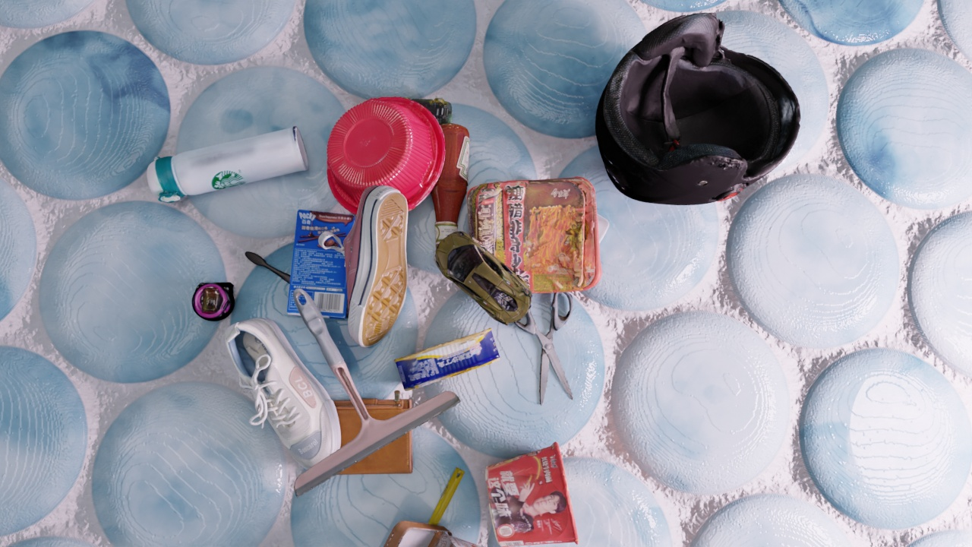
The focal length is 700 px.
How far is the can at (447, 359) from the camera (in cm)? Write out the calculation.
Edge pixels: (399, 376), (496, 344)
True size ≈ 14.6 cm
Size in the image = √((496 - 399)² + (376 - 344)²) = 102 px
Distance from the camera = focal length · true size / size in the image = 700 · 14.6 / 102 = 100.2 cm
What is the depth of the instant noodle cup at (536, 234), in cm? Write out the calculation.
Edge pixels: (470, 228), (606, 228)
True size ≈ 19.8 cm
Size in the image = 606 - 470 = 136 px
Distance from the camera = focal length · true size / size in the image = 700 · 19.8 / 136 = 101.9 cm
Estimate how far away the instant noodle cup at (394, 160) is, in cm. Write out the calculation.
Edge pixels: (327, 153), (445, 153)
True size ≈ 17.3 cm
Size in the image = 445 - 327 = 118 px
Distance from the camera = focal length · true size / size in the image = 700 · 17.3 / 118 = 102.6 cm
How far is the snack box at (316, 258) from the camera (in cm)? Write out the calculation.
Edge pixels: (333, 212), (325, 316)
True size ≈ 15.4 cm
Size in the image = √((333 - 325)² + (316 - 212)²) = 104 px
Distance from the camera = focal length · true size / size in the image = 700 · 15.4 / 104 = 103.7 cm
